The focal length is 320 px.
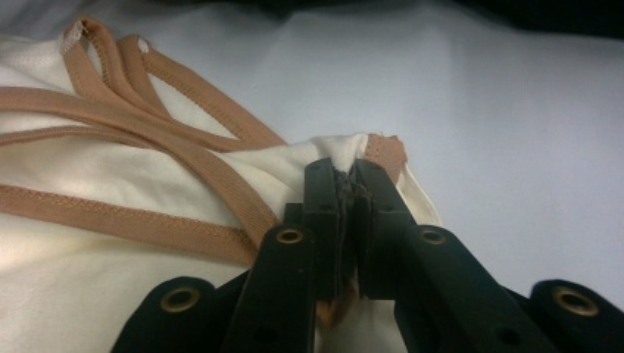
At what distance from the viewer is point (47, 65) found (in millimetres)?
133

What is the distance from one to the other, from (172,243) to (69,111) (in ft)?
0.217

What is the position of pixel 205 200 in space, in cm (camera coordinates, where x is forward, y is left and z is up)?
(9.5, 3.2, -0.7)

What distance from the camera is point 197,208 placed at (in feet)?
0.311

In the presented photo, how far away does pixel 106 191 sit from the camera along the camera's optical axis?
9.8cm

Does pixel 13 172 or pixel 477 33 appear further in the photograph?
pixel 477 33

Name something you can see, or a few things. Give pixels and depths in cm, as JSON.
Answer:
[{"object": "tan straps", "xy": [147, 116], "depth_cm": 11.2}]

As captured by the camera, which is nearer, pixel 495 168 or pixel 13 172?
pixel 13 172

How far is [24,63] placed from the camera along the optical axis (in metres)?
0.134

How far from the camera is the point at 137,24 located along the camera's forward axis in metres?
0.146

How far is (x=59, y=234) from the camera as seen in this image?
9.3 centimetres

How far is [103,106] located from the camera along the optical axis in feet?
0.378

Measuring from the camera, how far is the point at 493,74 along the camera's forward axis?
0.142 m

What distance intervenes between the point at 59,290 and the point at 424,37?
0.167 meters

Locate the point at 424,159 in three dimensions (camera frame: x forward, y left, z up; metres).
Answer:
(0.124, -0.044, 0.007)

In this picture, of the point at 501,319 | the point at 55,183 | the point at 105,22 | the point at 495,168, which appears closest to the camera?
the point at 501,319

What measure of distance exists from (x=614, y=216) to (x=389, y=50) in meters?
0.109

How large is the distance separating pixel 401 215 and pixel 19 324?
10.3 cm
